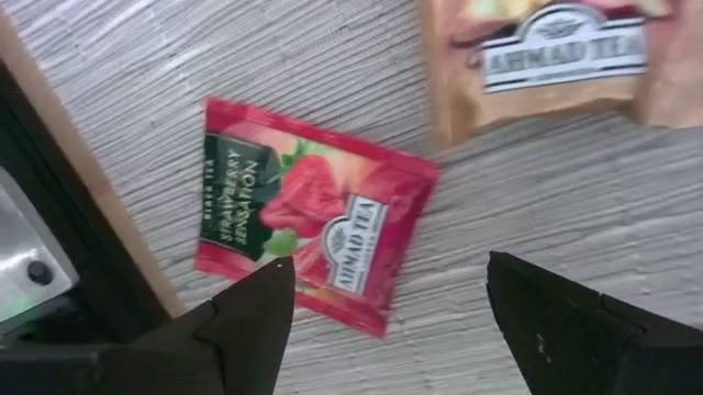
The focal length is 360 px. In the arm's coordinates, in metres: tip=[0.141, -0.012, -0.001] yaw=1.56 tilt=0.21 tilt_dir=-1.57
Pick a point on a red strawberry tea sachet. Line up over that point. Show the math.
Red strawberry tea sachet: pixel (315, 196)
Going straight down, the gripper lands at: (389, 253)
Offset right in the image ≈ -0.024 m
Offset up in the image ≈ 0.017 m
Image right, in the arm's axes = (cos(yaw), sin(yaw)) = (cos(1.56), sin(1.56)) = (0.011, 1.000)
Image up, in the arm's axes = (-sin(yaw), cos(yaw)) = (-1.000, 0.011)
Move = offset right * image right + offset up * image up = -0.024 * (0.011, 1.000) + 0.017 * (-1.000, 0.011) = (-0.017, -0.024) m
New position = tip + move = (0.141, -0.012) + (-0.017, -0.024) = (0.124, -0.036) m
Length of the move = sqrt((-0.017)^2 + (-0.024)^2) = 0.029 m
Lined up before the move (within 0.02 m)? 0.029 >= 0.02, so no
